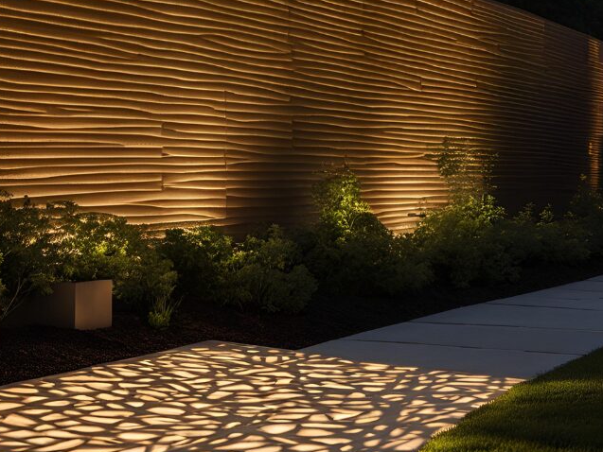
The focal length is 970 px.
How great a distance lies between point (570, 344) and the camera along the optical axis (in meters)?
7.37

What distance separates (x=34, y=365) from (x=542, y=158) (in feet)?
42.0

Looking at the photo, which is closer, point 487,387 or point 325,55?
point 487,387

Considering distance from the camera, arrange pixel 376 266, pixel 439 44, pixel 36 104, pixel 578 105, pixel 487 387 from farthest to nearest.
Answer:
pixel 578 105
pixel 439 44
pixel 376 266
pixel 36 104
pixel 487 387

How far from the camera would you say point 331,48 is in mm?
11294

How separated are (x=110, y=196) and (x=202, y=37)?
2.00 m

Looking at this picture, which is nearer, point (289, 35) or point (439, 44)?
point (289, 35)

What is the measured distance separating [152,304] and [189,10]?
3.12 metres

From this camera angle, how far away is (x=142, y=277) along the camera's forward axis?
7.35 m

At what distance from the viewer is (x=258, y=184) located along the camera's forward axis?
9.97m

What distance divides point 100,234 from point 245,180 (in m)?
2.80

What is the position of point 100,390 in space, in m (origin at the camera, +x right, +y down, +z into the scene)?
(-1.15, 0.94, 5.56)

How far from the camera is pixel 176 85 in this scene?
29.3ft

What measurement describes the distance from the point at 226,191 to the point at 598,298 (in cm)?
425

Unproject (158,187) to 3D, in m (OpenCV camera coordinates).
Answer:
(-1.28, -0.34, 8.69)

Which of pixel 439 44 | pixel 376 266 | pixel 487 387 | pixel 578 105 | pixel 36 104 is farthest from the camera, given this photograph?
pixel 578 105

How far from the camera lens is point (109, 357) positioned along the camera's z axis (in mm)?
6454

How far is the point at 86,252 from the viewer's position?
7057mm

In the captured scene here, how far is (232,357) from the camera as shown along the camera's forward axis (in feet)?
21.9

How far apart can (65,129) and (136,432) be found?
3.79 m

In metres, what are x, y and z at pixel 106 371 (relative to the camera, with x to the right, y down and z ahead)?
(-1.22, 0.91, 6.09)

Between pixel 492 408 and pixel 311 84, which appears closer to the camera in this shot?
pixel 492 408

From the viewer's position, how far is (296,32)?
10.7 m
